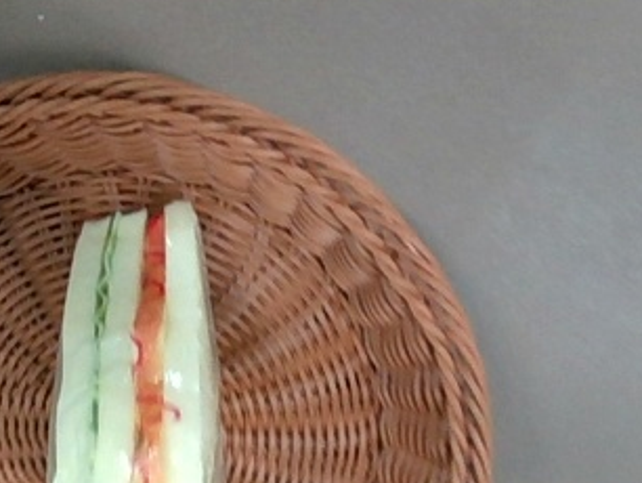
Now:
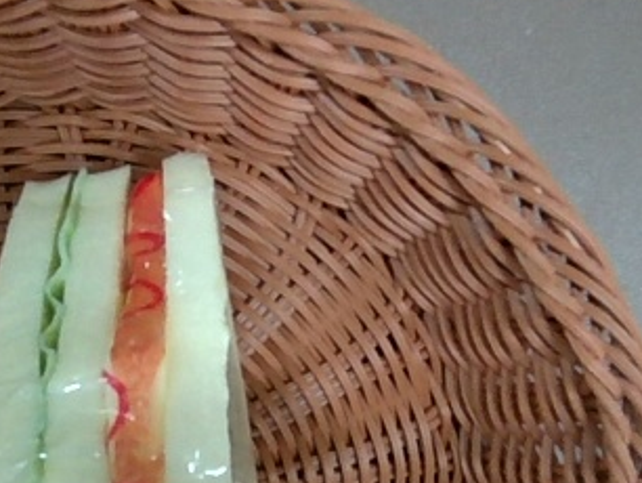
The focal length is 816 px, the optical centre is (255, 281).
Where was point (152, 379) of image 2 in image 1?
[156, 337]
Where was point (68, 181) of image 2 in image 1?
[109, 221]
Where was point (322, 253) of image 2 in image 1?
[274, 257]
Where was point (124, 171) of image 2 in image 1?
[144, 212]
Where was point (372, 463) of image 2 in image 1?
[315, 393]
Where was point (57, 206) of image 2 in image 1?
[103, 238]
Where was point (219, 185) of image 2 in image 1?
[204, 217]
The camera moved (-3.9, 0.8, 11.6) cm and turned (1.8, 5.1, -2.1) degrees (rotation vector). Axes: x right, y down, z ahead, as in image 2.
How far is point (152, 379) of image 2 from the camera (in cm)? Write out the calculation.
In image 1: (156, 337)
Lens distortion: small
Without the rotation = (156, 337) rotated by (-1.8, -5.1, 2.1) degrees = (78, 359)
Shift in x = 78 - 152 = -74 px
Pixels from centre = 78 - 255 = -177 px
Depth = (focal length · move right - pixels from centre · move ahead) / shift = (816 · (-3.9) - (-177) · 11.6) / (-74) = (-3182.4 - (-2053.2)) / (-74) = -1129.2 / (-74) = 15.3 cm
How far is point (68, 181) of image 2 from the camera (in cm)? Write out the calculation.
In image 1: (109, 221)
Lens distortion: small
Without the rotation = (109, 221) rotated by (-1.8, -5.1, 2.1) degrees = (35, 239)
Shift in y = 239 - 181 = 58 px
Pixels from centre = 239 - 281 = -42 px
Depth = (focal length · move down - pixels from centre · move ahead) / shift = (816 · 0.8 - (-42) · 11.6) / 58 = (652.8 - (-487.2)) / 58 = 1140 / 58 = 19.7 cm
